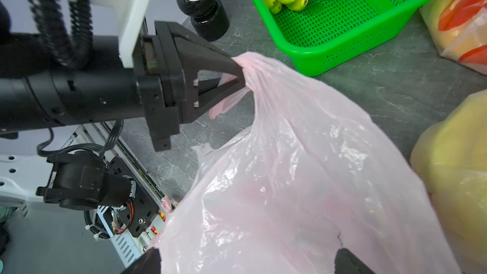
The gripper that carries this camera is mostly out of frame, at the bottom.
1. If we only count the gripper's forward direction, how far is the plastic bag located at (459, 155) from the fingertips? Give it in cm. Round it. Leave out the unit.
11
